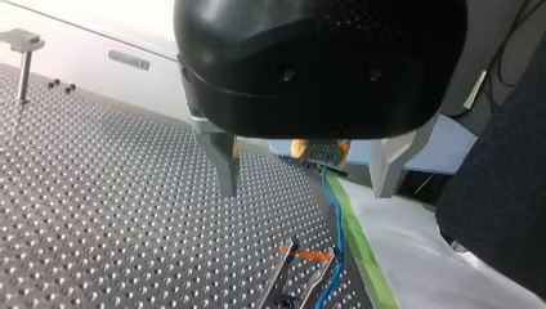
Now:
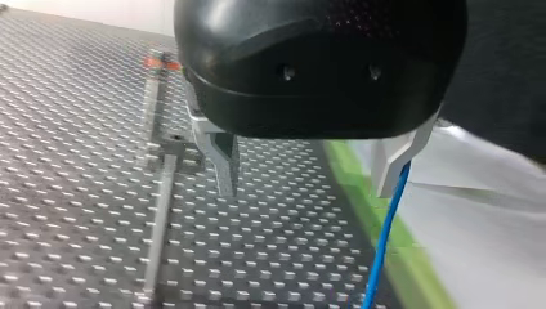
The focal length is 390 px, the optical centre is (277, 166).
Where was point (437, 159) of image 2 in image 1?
[459, 292]
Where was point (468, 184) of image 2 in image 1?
out of view
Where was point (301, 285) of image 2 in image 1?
out of view
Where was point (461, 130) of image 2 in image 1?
[477, 258]
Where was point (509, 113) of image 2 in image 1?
[524, 252]
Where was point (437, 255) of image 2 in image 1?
out of view
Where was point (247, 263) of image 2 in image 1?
out of view
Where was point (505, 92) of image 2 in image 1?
[522, 230]
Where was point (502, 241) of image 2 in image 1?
out of view
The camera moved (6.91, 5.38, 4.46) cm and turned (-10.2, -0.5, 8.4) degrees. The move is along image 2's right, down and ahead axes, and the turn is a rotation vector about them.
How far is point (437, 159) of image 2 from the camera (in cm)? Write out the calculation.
In image 1: (459, 292)
Lens distortion: small
Without the rotation = (459, 292) rotated by (10.2, 0.5, -8.4) degrees = (468, 192)
Parallax in y = 192 − 159 = 33 px
Pixels from centre = 192 − 166 = 26 px
Depth = (focal length × move down − pixels from centre × move ahead) / parallax = (390 × 5.38 − 26 × 4.46) / 33 = (2098.2 − 115.96) / 33 = 1982.24 / 33 = 60.1 cm
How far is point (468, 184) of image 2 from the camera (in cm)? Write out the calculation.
In image 1: out of view, so can't triangulate
Estimated depth ≈ 53.8 cm
